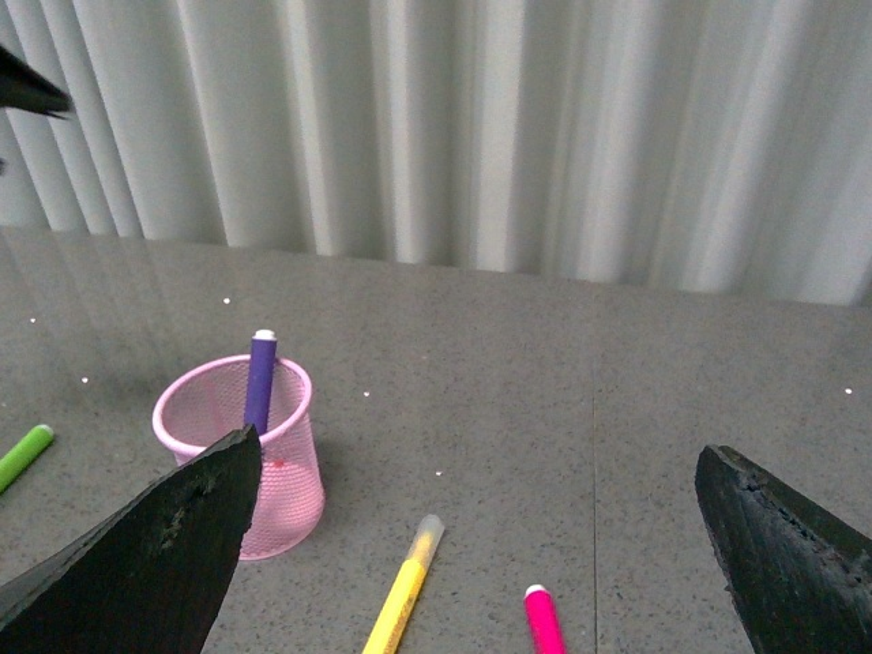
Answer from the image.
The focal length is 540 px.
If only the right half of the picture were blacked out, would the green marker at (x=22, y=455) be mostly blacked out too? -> no
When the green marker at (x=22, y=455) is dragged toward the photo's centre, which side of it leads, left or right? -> right
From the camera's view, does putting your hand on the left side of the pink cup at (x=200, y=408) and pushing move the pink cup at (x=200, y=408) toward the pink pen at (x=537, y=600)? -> yes
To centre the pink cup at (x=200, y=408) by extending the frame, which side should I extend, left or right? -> left
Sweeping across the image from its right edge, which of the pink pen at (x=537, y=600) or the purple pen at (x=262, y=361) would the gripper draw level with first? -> the pink pen
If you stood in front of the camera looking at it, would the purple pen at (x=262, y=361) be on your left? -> no
